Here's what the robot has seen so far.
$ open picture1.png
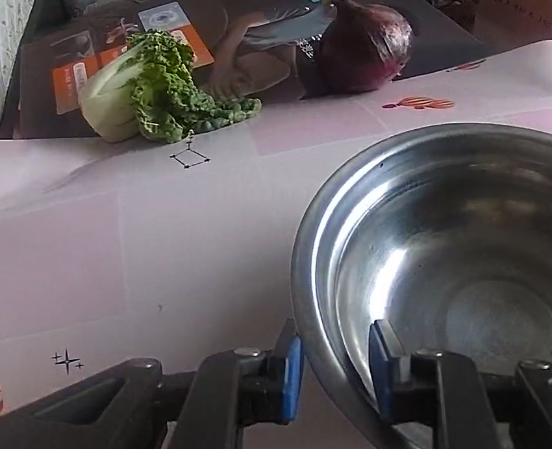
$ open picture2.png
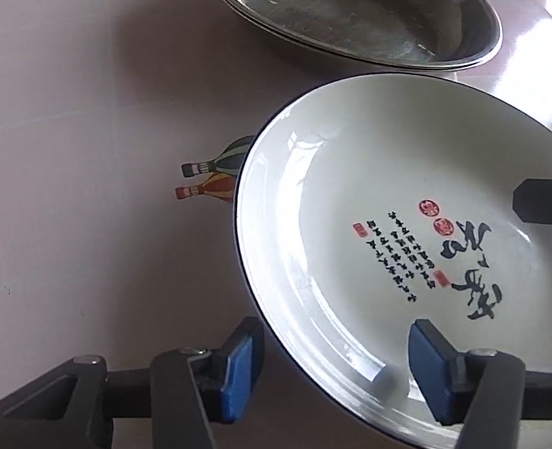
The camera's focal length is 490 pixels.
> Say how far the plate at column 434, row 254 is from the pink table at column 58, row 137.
18.4 cm
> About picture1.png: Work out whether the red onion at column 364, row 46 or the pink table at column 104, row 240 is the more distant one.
the red onion
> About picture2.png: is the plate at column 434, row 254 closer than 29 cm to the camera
yes
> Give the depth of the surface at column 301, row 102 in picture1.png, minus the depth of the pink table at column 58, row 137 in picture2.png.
22.6 cm
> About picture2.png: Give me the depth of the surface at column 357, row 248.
18.8 cm
